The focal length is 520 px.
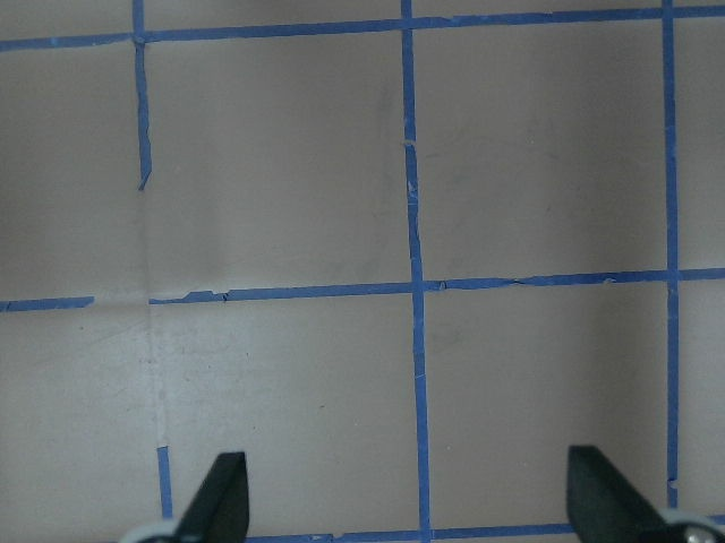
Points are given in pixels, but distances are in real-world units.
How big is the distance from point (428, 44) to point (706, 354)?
38.7cm

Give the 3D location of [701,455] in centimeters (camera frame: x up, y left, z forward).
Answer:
(-17.9, -31.7, 49.6)

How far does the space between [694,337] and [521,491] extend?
8.59 inches

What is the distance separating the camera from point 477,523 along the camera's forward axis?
0.501 m

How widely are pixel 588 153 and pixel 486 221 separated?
111 mm

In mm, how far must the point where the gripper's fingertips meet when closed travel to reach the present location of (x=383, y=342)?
331

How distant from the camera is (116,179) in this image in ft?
1.577

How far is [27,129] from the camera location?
47.8 centimetres

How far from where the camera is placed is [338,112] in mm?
477

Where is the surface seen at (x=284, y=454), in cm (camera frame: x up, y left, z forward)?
(-17.7, 8.0, 49.7)

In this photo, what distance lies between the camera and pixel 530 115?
477 millimetres

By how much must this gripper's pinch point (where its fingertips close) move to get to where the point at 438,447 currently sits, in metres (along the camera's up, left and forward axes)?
(-0.110, -0.055, 0.336)

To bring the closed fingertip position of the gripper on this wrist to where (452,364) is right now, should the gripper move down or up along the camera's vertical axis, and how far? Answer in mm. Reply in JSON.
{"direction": "down", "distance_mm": 31}

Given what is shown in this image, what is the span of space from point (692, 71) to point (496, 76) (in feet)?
0.587

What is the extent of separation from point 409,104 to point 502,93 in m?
0.085

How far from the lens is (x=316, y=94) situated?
18.72 inches

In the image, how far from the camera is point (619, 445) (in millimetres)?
496

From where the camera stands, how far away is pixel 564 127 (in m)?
0.477

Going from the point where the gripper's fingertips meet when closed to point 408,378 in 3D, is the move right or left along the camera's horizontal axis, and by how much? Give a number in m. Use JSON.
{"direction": "right", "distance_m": 0.026}

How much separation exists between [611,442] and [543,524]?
0.334 ft

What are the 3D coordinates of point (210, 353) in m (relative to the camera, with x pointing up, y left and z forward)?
(-0.080, 0.149, 0.491)

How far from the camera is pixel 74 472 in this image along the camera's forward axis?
0.498 metres
